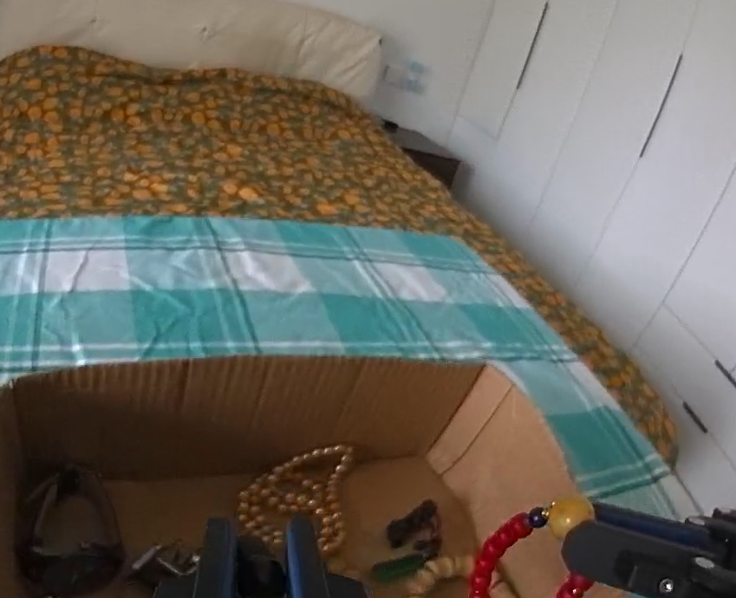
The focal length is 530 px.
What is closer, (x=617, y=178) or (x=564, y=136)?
(x=617, y=178)

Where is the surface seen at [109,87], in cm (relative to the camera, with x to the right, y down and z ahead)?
(-85.1, -78.5, 163.3)

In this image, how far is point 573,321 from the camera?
1.415 metres

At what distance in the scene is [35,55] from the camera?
1.510 m

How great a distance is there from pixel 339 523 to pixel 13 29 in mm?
2149

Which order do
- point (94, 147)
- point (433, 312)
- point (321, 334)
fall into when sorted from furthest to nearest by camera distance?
point (94, 147) > point (433, 312) > point (321, 334)

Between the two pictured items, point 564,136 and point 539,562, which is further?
point 564,136

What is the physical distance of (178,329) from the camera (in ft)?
1.356

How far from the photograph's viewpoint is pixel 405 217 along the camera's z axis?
1.611 m

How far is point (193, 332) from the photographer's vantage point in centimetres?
41.8

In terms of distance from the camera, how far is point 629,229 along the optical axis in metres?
2.026

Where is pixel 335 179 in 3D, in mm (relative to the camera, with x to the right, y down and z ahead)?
(-96, -388, 1717)

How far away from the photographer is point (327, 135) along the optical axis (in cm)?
204.7

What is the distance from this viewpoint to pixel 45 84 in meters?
1.494

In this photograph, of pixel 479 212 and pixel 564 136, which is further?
pixel 479 212

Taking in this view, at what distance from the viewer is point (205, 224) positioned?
22.85 inches

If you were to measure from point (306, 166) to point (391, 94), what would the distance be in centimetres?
116.2

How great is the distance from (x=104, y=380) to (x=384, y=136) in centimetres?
218.2

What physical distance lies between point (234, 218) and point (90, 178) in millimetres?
896

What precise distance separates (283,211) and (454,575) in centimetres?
120.1

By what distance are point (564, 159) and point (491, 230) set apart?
852 millimetres

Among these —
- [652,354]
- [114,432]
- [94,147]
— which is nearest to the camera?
[114,432]

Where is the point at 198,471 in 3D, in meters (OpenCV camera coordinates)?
(-0.100, 0.102, 0.295)
